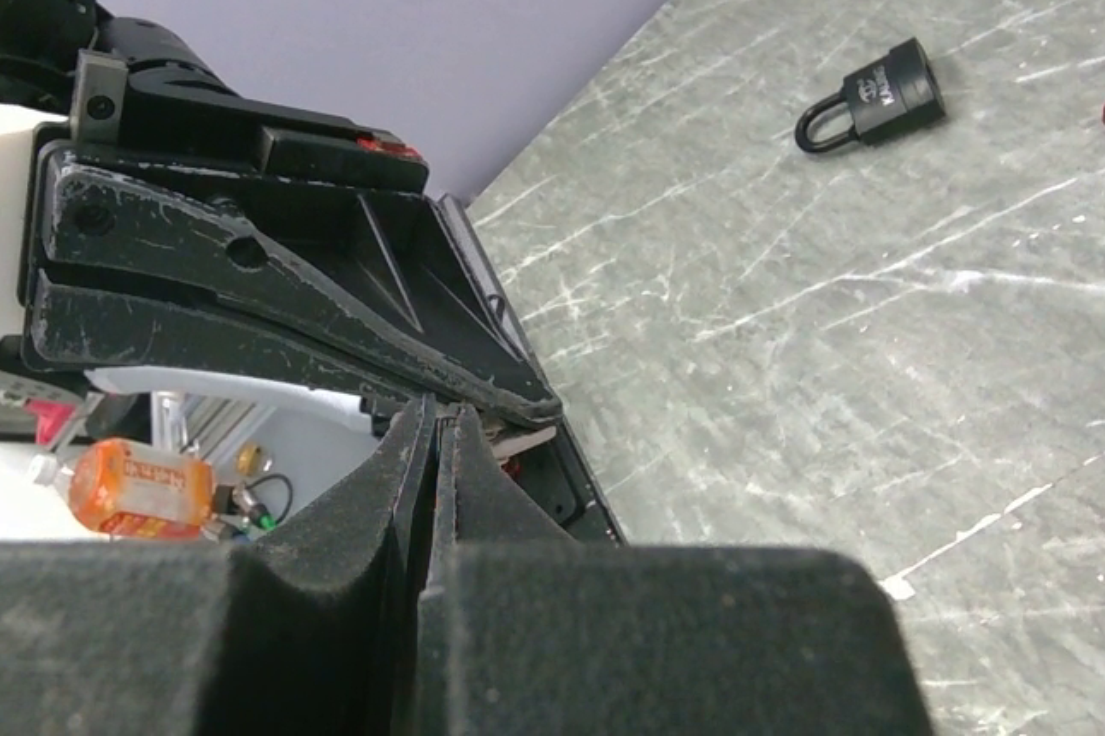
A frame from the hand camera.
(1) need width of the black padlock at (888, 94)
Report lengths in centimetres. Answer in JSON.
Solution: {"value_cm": 5.0}
